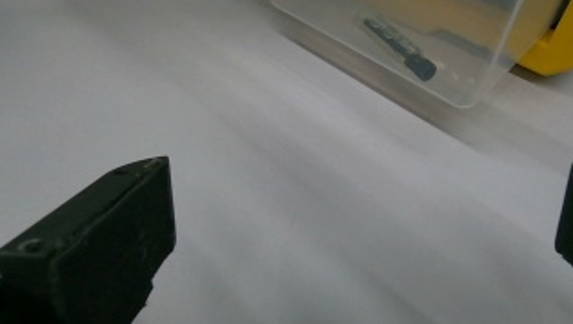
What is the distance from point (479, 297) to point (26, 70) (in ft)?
0.762

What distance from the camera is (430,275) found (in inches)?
5.26

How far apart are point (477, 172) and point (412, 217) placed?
0.124 feet

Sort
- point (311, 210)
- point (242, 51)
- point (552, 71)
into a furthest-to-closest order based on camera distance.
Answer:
point (242, 51) > point (552, 71) > point (311, 210)

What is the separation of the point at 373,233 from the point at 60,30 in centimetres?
20.9

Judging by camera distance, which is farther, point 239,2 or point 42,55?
point 239,2

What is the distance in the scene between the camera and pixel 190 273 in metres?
0.140

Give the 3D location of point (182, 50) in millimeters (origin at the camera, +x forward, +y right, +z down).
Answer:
(217, -56, -61)

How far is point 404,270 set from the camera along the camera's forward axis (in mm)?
136

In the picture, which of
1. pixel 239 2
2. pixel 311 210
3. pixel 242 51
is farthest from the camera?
pixel 239 2

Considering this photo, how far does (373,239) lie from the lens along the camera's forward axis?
143 millimetres

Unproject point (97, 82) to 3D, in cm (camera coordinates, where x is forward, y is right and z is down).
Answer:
(20.4, -9.3, -4.0)

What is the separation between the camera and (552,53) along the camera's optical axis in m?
0.170

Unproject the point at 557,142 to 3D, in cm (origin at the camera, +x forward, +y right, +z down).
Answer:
(16.5, 12.1, -0.8)

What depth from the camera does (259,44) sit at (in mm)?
218

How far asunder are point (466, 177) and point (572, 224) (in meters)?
0.087

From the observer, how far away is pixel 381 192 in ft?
0.510

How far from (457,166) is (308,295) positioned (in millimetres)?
82

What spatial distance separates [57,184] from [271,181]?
85 millimetres

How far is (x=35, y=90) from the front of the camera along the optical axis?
0.202 meters

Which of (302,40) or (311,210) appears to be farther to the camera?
(302,40)

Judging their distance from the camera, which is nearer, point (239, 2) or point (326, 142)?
point (326, 142)

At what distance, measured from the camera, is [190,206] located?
15.6 centimetres
